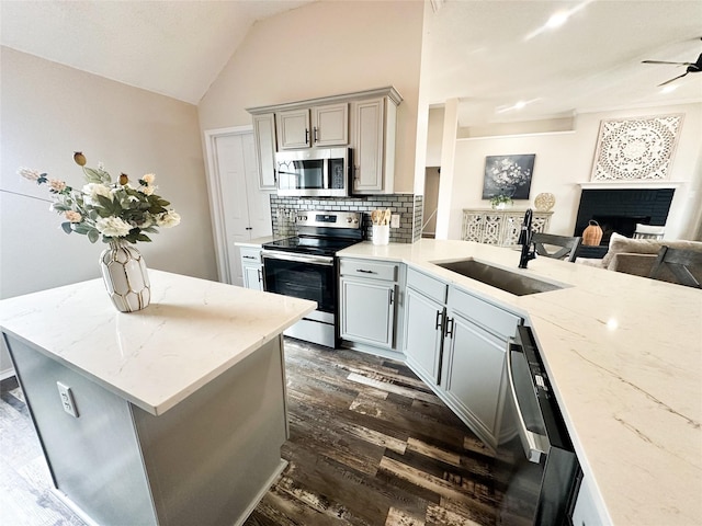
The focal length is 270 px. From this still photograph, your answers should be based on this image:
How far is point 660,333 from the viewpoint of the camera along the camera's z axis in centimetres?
95

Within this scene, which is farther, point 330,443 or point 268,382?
point 330,443

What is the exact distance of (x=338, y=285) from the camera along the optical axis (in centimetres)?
237

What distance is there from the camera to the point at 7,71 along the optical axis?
204 centimetres

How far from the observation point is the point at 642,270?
2707mm

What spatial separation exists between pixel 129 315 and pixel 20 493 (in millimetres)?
1152

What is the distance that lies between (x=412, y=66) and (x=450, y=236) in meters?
4.75

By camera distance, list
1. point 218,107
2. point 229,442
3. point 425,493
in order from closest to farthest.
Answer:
point 229,442 → point 425,493 → point 218,107

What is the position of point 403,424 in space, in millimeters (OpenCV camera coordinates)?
(329, 1021, 1731)

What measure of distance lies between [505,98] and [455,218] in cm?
257

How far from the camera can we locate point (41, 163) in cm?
225

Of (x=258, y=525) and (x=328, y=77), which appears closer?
(x=258, y=525)

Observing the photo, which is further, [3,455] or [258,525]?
[3,455]

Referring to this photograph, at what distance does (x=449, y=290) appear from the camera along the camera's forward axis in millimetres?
1706

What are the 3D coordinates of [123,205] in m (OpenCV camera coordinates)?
(-0.88, -0.22, 1.06)

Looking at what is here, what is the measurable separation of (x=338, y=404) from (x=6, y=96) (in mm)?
3350

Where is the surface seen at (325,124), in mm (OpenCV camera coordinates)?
(-226, -1217, 2406)

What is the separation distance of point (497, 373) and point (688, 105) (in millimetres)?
6880

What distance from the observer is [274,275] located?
8.52ft

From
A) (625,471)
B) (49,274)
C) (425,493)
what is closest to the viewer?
(625,471)

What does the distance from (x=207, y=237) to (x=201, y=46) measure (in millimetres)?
2085

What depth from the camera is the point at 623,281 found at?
4.90ft

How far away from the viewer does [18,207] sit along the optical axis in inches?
85.3
